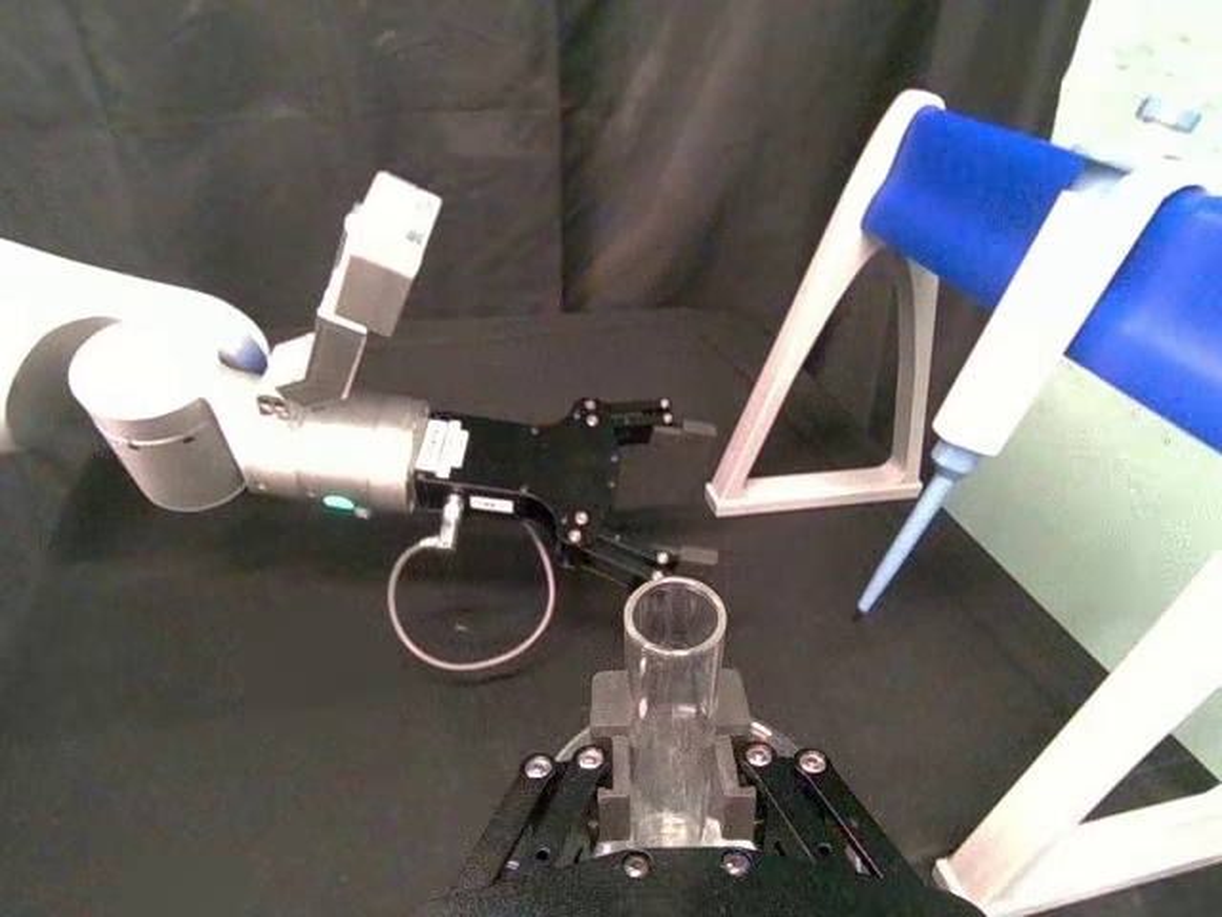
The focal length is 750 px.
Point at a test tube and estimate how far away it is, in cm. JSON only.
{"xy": [673, 616], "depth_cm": 14.4}
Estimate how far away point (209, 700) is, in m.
0.377
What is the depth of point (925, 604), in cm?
47.1
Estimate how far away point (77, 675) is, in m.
0.384
